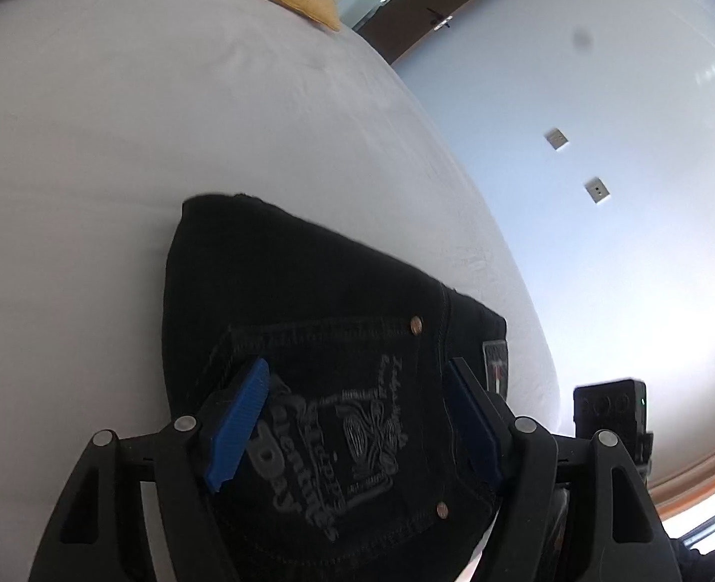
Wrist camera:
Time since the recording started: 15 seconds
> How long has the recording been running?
The recording has been running for 15 seconds.
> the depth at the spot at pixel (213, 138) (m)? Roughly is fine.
0.20 m
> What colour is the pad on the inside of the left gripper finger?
The pad on the left finger is blue.
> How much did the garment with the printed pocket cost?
Can't tell from the photo.
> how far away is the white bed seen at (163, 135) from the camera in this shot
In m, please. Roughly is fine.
0.17 m
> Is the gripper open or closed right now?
The gripper is open.
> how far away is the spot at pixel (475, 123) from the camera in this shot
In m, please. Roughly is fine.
1.60 m
